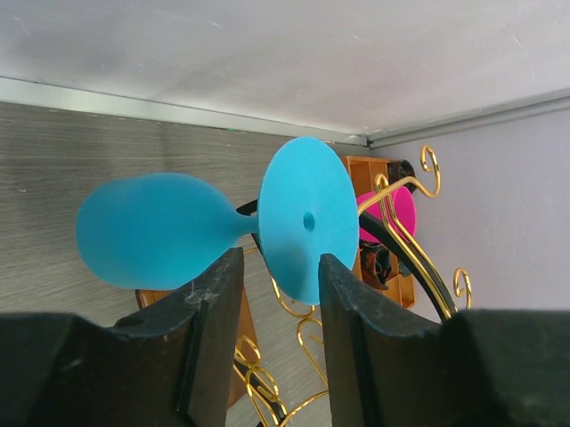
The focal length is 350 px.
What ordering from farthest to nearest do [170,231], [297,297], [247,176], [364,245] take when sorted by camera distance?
[364,245], [247,176], [170,231], [297,297]

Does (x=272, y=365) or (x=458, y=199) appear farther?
(x=458, y=199)

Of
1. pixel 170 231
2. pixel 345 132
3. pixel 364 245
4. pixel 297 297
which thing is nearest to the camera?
pixel 297 297

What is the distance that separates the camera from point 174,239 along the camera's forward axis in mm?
191

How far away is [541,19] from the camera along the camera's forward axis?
322 mm

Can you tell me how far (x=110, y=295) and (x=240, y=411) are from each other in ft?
0.78

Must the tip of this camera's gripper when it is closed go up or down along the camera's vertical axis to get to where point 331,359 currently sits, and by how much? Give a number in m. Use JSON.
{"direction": "down", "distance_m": 0.027}

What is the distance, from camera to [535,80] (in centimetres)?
52.0

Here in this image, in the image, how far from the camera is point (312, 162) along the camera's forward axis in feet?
0.51

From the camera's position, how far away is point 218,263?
123 millimetres

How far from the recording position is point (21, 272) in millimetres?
282

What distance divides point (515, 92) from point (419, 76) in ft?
0.84

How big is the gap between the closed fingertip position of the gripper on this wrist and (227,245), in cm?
5.5

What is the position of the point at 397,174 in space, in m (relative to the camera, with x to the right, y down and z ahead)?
(0.246, -0.088, 0.760)

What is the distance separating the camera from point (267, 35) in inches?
11.32

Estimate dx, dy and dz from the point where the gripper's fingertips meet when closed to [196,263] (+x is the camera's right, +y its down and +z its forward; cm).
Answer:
(-4.8, 1.1, 4.7)

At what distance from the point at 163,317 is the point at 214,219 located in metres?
0.12

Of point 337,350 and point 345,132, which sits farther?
point 345,132

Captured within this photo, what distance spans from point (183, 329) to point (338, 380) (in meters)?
0.05

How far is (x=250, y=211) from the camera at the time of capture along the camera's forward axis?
1.045ft

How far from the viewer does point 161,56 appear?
29.6 centimetres

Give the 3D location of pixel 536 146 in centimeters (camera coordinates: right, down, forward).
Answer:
(48.6, -13.3, 66.6)

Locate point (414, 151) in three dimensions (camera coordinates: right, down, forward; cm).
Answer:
(30.1, -14.7, 80.9)

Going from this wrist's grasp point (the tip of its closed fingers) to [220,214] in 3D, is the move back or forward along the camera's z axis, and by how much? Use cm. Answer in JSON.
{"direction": "forward", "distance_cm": 4.6}

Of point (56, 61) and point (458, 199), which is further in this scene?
point (458, 199)

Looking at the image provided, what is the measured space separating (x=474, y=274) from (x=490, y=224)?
0.12 meters

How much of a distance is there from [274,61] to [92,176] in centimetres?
20.8
